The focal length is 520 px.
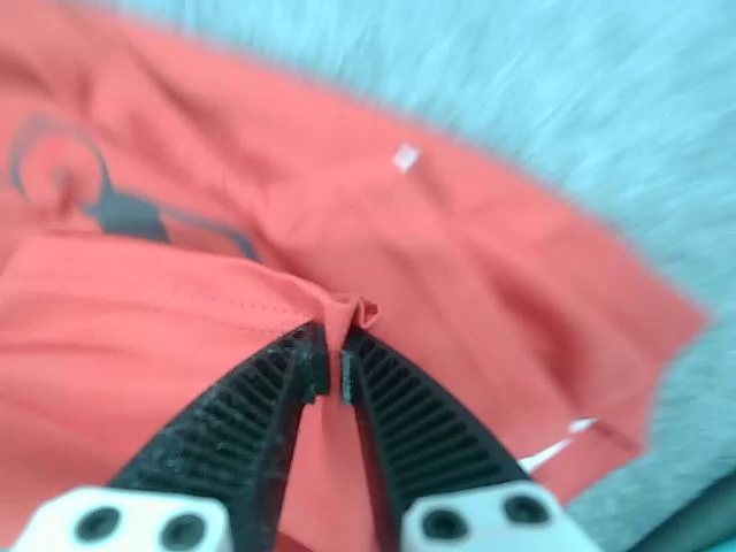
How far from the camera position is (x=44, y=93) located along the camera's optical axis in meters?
0.140

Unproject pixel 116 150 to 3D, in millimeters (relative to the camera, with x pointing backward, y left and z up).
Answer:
(-143, 67, 33)

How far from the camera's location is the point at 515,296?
15.5 cm

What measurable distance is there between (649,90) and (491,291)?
71 millimetres

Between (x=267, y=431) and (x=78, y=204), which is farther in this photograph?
(x=78, y=204)

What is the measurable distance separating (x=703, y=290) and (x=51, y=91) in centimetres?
19.9

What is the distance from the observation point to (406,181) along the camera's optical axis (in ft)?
0.482

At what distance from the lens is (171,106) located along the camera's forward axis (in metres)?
0.141

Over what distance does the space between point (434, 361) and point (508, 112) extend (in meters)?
0.076

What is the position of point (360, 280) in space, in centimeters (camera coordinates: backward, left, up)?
(-15.3, 0.0, -0.3)

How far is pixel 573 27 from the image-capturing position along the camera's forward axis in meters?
0.141

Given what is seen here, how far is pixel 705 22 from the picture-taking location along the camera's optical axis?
0.141m

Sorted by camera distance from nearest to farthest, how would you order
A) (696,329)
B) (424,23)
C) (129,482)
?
(129,482) → (424,23) → (696,329)

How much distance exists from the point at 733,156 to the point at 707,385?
0.248 feet

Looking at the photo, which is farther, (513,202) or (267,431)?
(513,202)

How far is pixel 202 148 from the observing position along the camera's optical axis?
0.473ft

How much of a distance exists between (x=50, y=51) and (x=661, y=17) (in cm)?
16.2

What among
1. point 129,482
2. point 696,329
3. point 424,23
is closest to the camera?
point 129,482

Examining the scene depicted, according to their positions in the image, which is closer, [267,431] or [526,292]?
[267,431]

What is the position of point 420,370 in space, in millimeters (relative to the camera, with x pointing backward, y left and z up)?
(-112, -13, -22)

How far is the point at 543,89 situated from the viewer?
146 mm

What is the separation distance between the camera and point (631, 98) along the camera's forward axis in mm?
147

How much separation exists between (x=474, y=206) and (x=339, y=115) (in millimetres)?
46
